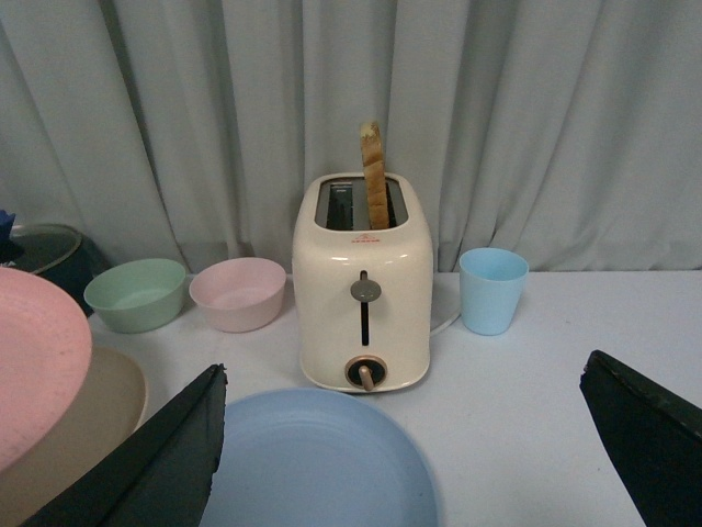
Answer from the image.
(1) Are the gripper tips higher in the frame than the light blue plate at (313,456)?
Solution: Yes.
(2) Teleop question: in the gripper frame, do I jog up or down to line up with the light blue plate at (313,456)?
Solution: Down.
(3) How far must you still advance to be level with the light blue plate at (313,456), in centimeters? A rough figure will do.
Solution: ~17 centimeters.
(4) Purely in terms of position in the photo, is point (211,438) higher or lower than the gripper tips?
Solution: Lower.
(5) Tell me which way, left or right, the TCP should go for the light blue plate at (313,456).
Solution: Left.
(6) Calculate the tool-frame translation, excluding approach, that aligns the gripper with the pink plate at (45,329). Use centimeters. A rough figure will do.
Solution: Left 25 centimeters and down 14 centimeters.
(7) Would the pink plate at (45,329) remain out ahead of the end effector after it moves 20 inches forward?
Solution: No.
